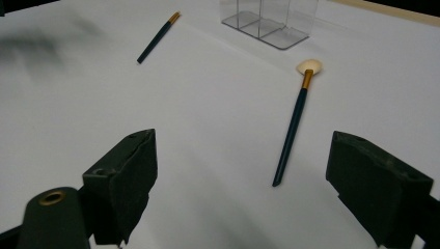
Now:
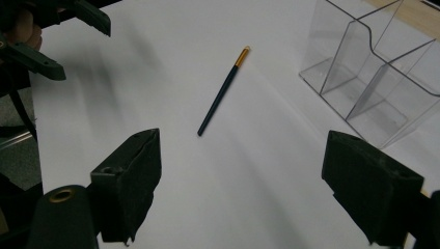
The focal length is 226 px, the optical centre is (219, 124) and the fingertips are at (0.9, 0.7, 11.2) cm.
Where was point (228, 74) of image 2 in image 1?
[163, 26]
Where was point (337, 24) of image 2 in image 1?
out of view
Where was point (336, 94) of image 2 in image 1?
[250, 27]
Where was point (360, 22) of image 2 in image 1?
out of view
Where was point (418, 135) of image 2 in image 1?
[312, 40]
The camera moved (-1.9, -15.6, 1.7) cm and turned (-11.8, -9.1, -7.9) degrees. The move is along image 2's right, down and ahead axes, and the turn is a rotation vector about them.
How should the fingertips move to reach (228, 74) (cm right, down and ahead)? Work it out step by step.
Same point in image 1: (163, 26)
Lens distortion: small
Without the rotation = (163, 26) rotated by (11.8, 9.1, 7.9) degrees = (214, -38)
Disparity in y = -38 - 74 = -112 px
Pixels from centre = -38 - 124 = -162 px
Depth = (focal length * move down - pixels from centre * move ahead) / disparity = (226 * (-15.6) - (-162) * 1.7) / (-112) = (-3525.6 - (-275.4)) / (-112) = -3250.2 / (-112) = 29.0 cm
Right of the camera = (x - centre x) * depth / focal length = (228 - 219) * 29.0 / 226 = 1.2 cm
Down from the camera = (y - centre y) * depth / focal length = (74 - 124) * 29.0 / 226 = -6.4 cm
Offset = (right, down, depth) - fingertips = (1.2, -6.4, 29.0) - (0.9, 0.7, 11.2) = (0.3, -7.1, 17.8) cm
Between the fingers? no
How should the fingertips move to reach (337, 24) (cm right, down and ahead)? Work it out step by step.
Same point in image 1: out of view, so can't triangulate
Depth by eye ~ 19.4 cm
Right of the camera = (x - centre x) * depth / focal length = (337 - 219) * 19.4 / 226 = 10.1 cm
Down from the camera = (y - centre y) * depth / focal length = (24 - 124) * 19.4 / 226 = -8.6 cm
Offset = (right, down, depth) - fingertips = (10.1, -8.6, 19.4) - (0.9, 0.7, 11.2) = (9.2, -9.3, 8.2) cm
Between the fingers? no
